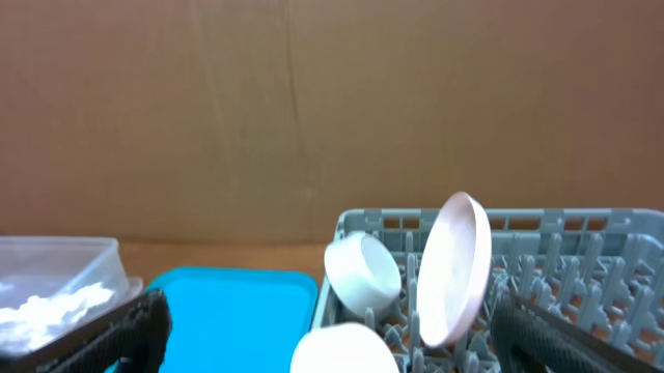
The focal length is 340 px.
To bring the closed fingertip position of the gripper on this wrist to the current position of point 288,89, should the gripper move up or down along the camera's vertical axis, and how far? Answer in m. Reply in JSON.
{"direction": "up", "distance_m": 0.192}

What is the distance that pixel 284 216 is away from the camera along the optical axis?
66.8cm

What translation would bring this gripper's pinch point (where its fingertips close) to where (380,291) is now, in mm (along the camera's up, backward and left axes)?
(-97, -319, -63)

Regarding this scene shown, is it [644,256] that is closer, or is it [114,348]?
[114,348]

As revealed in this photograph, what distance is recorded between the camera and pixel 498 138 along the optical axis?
1.771 feet

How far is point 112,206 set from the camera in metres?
0.73

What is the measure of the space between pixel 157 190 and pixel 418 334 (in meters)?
0.57

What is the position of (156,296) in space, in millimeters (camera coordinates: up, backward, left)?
(-30, -89, 46)

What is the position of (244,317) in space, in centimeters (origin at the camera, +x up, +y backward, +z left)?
(-20.6, -52.2, 13.1)

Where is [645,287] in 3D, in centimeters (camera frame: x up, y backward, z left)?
(-13.1, -42.7, -40.5)

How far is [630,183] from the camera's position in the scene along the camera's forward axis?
53.8 centimetres

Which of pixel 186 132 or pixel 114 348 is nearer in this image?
pixel 114 348

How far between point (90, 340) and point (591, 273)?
1.992ft

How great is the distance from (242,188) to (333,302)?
0.32m

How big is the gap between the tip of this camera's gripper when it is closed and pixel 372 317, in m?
0.32

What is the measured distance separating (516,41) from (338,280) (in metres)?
0.41

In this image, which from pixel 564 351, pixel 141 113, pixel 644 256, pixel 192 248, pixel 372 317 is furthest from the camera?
pixel 192 248

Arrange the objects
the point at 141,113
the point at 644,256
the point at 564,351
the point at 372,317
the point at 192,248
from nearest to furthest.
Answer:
the point at 564,351 → the point at 372,317 → the point at 644,256 → the point at 141,113 → the point at 192,248

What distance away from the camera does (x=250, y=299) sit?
555mm

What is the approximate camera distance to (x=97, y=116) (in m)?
0.63

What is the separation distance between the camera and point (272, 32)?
518mm

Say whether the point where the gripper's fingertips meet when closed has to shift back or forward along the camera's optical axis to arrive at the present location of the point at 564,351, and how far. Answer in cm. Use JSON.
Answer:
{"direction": "back", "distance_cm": 2.8}

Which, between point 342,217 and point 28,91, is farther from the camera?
point 28,91

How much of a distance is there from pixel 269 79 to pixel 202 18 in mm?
136

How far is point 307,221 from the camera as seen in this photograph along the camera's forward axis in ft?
2.19

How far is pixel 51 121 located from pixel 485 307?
2.763ft

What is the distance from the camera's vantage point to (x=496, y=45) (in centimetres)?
48.1
